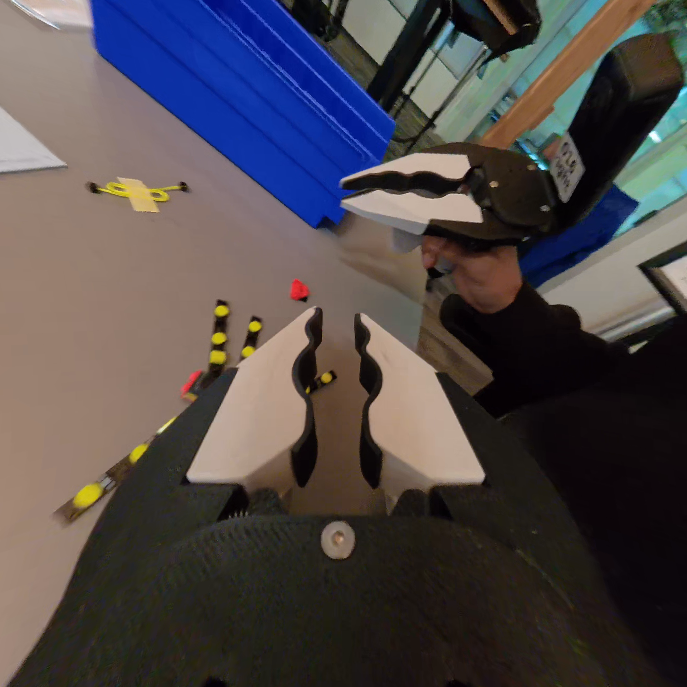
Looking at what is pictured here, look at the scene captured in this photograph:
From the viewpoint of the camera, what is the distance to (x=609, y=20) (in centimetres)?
168.6

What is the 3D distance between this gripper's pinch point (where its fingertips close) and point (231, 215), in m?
0.20

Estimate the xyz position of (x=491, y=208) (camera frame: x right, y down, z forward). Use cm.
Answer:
(11.2, -10.2, 21.7)

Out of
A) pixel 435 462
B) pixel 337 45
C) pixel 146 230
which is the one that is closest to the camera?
pixel 435 462

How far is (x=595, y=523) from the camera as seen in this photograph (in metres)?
0.18

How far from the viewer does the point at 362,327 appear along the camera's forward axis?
12.3 centimetres

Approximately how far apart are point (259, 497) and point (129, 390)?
0.482 ft

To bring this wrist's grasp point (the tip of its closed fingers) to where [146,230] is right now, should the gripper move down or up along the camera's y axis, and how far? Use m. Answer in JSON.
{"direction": "up", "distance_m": 0.072}

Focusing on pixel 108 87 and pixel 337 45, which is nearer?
pixel 108 87

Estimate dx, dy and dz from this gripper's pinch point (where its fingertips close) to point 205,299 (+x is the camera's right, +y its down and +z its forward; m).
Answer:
(-0.105, -0.019, 0.066)

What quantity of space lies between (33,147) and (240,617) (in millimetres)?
309

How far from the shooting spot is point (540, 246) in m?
1.75

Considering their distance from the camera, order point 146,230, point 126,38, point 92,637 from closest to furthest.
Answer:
point 92,637
point 146,230
point 126,38

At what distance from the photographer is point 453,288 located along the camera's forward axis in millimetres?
2386

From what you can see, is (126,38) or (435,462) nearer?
(435,462)

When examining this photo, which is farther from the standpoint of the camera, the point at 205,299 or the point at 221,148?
the point at 221,148

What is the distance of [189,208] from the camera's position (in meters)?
0.25

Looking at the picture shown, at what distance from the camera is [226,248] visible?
0.26 metres

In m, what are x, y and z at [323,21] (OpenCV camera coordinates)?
(-0.168, -2.718, 2.434)

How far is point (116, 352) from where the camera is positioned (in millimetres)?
169

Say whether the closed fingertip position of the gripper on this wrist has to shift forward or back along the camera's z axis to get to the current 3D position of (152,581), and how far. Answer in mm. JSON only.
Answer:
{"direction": "back", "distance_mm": 108}

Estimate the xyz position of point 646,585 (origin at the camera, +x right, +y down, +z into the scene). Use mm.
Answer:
(158, 127, 150)

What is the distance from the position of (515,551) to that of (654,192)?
4.71 meters

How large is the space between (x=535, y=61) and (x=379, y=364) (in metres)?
5.73

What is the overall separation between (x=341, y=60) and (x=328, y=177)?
494.2 cm

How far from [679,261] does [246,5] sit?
2.721ft

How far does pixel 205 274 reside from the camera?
22.9 centimetres
